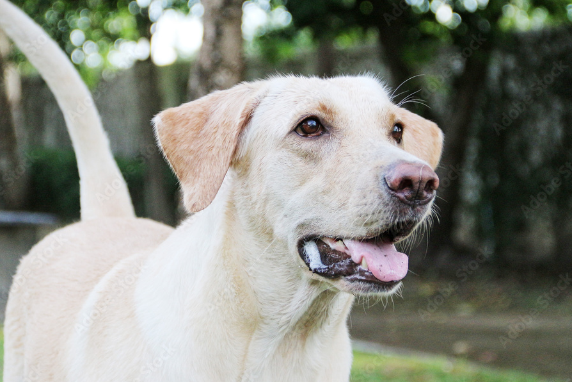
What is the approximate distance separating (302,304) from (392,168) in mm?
634

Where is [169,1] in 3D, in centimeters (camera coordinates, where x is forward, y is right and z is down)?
(794, -150, -244)

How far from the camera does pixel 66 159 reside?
39.6 ft

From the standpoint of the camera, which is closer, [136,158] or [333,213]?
[333,213]

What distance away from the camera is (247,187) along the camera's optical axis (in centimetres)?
238

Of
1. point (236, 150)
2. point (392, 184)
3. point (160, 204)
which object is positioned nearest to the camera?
point (392, 184)

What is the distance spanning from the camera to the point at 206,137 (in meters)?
2.35

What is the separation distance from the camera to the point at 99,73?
14872 millimetres

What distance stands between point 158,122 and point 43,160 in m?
10.6

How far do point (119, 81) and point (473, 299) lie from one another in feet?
28.1

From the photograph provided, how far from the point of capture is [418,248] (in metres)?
9.64

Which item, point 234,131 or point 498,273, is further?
point 498,273

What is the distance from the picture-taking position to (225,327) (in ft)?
7.20

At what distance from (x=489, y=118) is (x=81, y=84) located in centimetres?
742

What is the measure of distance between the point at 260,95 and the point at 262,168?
1.11ft

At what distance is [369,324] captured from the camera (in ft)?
23.8

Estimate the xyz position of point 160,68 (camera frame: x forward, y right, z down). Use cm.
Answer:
(1299, -266, -259)

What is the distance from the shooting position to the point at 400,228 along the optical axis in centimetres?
217

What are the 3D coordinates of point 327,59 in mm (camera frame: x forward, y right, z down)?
(9922, 672, -2102)

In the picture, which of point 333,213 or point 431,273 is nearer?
point 333,213

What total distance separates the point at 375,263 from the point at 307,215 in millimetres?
299

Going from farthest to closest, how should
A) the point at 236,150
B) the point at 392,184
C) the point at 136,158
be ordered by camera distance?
1. the point at 136,158
2. the point at 236,150
3. the point at 392,184

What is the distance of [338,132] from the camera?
2.37 meters
